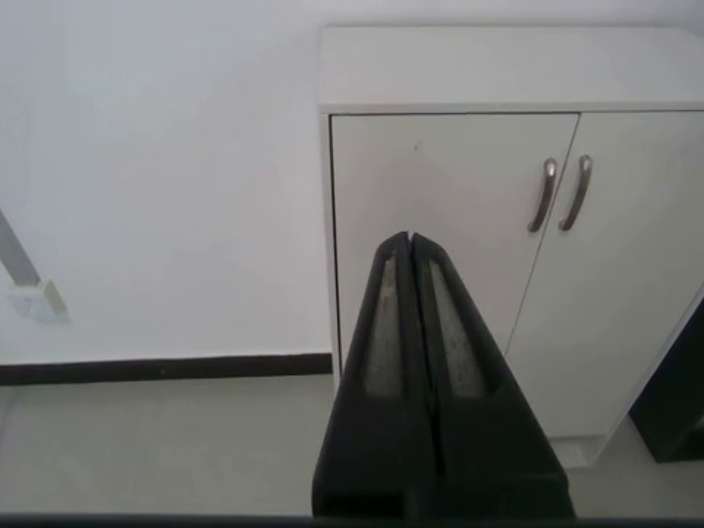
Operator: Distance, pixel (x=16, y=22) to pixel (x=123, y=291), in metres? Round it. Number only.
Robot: 0.48
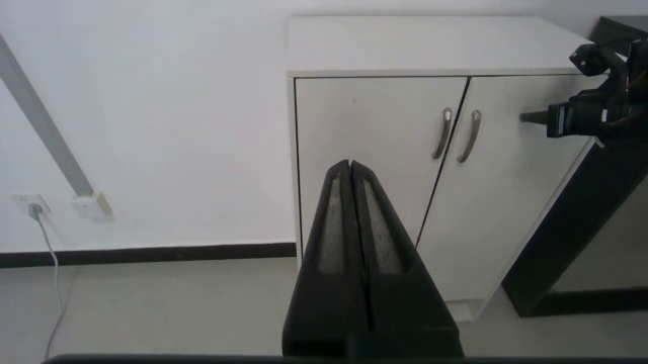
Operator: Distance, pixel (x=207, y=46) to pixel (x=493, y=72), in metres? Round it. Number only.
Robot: 0.53
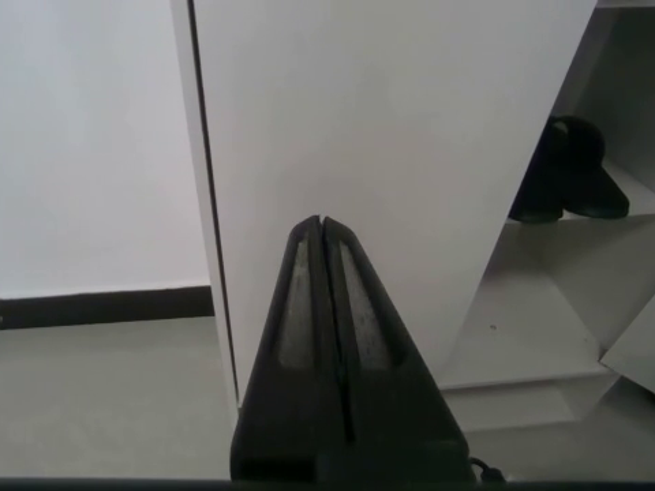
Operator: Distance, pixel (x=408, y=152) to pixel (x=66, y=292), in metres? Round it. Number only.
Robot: 0.63
